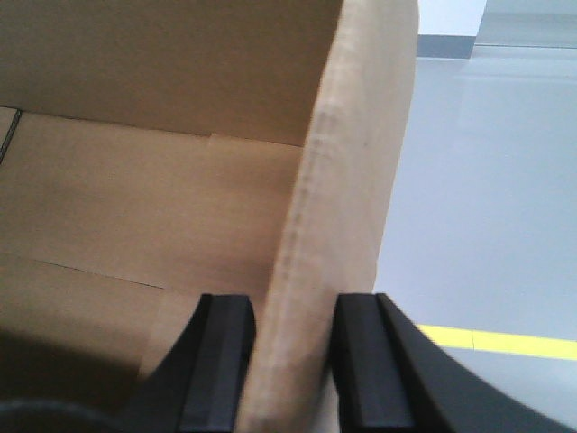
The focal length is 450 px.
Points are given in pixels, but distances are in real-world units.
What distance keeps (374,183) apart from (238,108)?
0.557ft

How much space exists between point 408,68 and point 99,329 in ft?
0.903

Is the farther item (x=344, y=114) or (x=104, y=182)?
(x=104, y=182)

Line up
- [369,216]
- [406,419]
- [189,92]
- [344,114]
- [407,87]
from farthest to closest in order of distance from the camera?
[189,92] → [407,87] → [369,216] → [344,114] → [406,419]

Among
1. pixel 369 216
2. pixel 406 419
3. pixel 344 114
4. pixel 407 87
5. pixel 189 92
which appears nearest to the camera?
pixel 406 419

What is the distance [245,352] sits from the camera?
3.57 inches

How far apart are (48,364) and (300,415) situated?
29.8cm

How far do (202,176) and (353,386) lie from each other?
0.290 m

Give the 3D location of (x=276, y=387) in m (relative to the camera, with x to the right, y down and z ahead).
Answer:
(-0.002, 0.034, 0.080)

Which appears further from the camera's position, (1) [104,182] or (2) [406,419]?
(1) [104,182]

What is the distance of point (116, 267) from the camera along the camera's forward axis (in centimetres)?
33.7

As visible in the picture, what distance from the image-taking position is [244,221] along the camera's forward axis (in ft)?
1.109

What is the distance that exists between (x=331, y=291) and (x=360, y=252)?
54mm

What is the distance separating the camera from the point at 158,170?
14.22 inches

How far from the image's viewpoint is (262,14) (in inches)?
8.08

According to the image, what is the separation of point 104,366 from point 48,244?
111 mm

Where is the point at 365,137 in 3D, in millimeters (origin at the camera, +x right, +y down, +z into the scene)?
(23, -19, 130)

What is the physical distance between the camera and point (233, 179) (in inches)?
13.72

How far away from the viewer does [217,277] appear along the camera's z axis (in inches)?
12.85

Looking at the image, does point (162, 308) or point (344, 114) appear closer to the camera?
point (344, 114)

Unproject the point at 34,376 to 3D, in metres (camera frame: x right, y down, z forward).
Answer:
(-0.183, 0.127, 0.320)

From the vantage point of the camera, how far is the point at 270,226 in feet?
1.100

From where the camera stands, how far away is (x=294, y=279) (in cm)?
8.6
